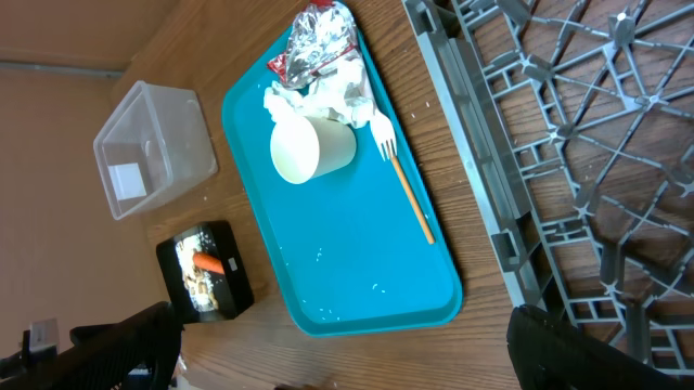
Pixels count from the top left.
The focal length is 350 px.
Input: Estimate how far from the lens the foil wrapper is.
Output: The depth is 39.7 centimeters.
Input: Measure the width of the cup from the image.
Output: 6.6 centimeters
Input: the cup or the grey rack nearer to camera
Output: The grey rack, it seems.
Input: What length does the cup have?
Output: around 9.9 centimeters
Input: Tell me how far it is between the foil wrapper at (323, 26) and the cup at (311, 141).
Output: About 13.8 centimeters apart.
